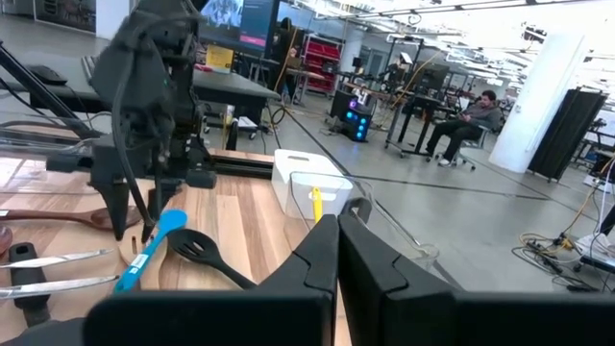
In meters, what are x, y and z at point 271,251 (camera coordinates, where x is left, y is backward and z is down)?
(0.060, -0.516, 0.127)

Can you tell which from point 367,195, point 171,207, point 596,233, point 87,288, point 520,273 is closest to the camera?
point 87,288

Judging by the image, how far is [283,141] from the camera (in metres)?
4.254

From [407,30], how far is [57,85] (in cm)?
613.8

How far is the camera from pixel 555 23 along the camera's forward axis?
4972mm

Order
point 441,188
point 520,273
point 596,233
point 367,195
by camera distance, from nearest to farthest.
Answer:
point 367,195 → point 520,273 → point 596,233 → point 441,188

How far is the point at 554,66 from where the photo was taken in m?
4.943

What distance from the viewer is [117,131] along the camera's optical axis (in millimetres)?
296

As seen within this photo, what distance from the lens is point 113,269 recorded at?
0.397 meters

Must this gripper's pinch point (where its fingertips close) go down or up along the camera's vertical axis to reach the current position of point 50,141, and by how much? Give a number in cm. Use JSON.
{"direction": "up", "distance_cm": 8.5}

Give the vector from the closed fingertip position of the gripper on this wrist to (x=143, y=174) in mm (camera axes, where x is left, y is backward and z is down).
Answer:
(198, -247, -19)

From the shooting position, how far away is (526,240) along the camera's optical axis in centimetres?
311.1

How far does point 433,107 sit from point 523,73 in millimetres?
2008

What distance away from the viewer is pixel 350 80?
5701 mm

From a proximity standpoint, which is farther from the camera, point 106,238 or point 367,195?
point 367,195

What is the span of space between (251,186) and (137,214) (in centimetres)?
27.1

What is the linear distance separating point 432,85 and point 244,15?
445.3 centimetres

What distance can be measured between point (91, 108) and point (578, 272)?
3.597 meters

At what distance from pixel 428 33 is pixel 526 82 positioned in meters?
1.889

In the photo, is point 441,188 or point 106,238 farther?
point 441,188

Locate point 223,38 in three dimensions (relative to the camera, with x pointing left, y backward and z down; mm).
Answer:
(286, -1060, -461)

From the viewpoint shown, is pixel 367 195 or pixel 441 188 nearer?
pixel 367 195

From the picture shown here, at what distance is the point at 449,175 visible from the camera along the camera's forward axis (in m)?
4.644

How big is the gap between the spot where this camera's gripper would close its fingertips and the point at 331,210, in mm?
543

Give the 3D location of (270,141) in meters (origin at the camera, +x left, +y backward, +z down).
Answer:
(0.481, -4.061, -0.425)

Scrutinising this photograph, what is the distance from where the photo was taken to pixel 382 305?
0.058 metres

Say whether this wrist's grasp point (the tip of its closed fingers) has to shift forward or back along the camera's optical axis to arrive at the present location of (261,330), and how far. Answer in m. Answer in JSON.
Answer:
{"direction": "back", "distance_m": 0.074}
